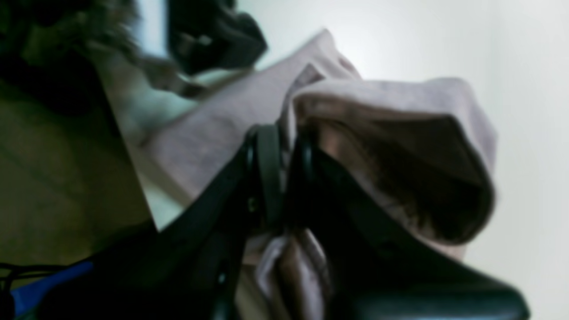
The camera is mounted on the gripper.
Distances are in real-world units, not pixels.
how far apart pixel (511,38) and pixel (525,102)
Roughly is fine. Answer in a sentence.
I get 7 centimetres.
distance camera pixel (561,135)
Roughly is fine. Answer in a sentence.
The depth is 25 centimetres.
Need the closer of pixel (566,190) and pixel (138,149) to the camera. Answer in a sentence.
Pixel (138,149) is the nearer one.
